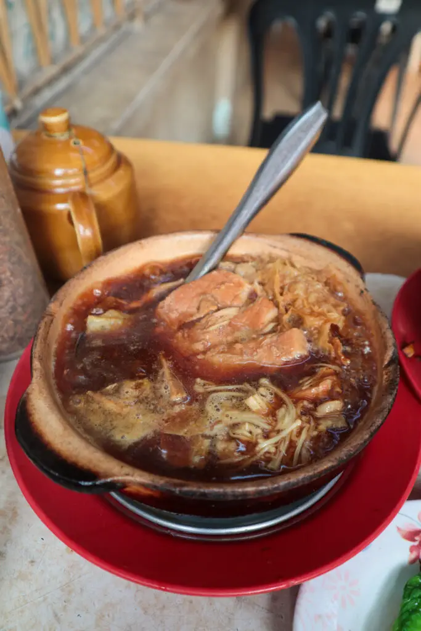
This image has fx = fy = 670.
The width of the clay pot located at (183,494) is 192 mm.
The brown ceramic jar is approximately 109 mm in width.
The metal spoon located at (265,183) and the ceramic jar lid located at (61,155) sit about 140 mm from each other.
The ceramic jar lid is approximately 72 mm in width.
